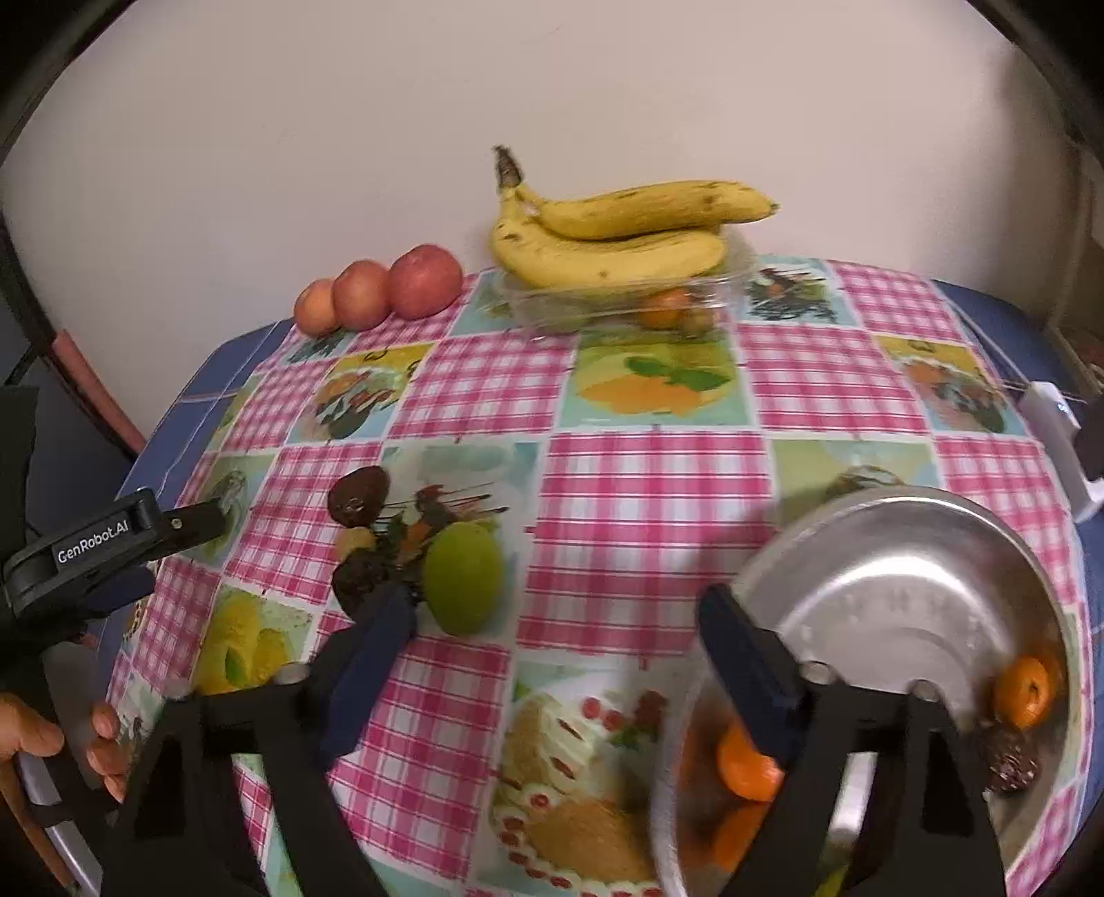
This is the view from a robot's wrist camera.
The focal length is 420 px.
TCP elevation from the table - 3in
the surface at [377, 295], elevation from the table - 1in
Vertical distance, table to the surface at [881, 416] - 0in
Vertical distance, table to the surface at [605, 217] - 3in
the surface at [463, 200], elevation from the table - 3in
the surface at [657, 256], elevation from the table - 2in
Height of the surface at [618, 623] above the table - 0in
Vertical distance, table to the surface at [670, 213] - 3in
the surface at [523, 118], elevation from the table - 6in
